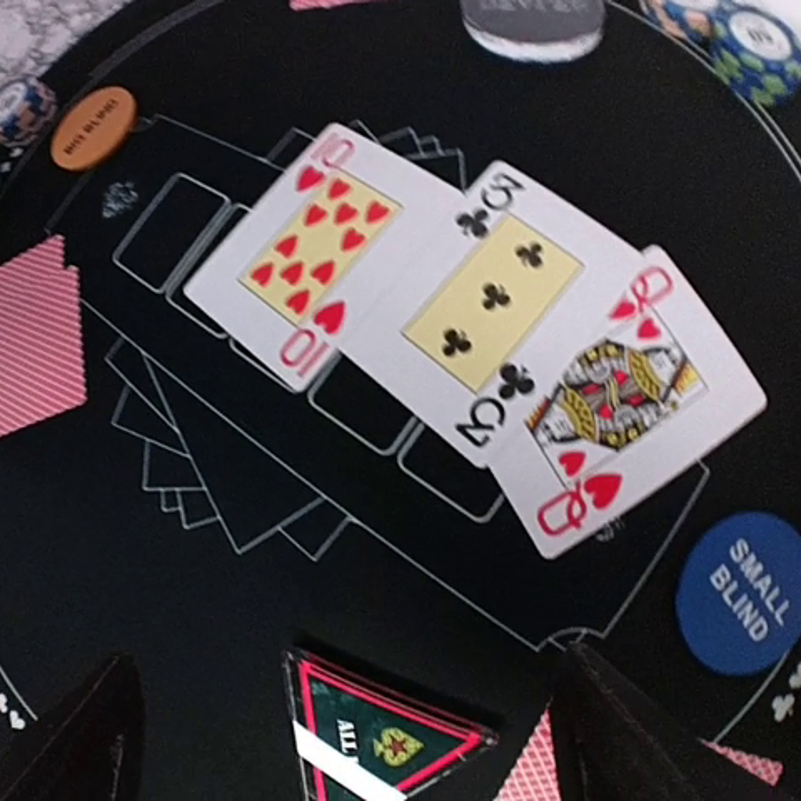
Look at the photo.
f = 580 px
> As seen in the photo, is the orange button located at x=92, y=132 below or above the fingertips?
above
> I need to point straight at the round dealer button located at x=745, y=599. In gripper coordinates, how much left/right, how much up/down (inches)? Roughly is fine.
5 right; 1 down
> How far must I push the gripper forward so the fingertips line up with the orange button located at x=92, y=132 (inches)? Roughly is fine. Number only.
8
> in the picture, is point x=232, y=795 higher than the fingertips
no
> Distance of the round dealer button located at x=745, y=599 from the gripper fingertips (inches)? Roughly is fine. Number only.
5
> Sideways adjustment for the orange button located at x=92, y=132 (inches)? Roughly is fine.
5 left
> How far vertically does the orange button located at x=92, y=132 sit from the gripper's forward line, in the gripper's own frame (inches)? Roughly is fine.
4 up
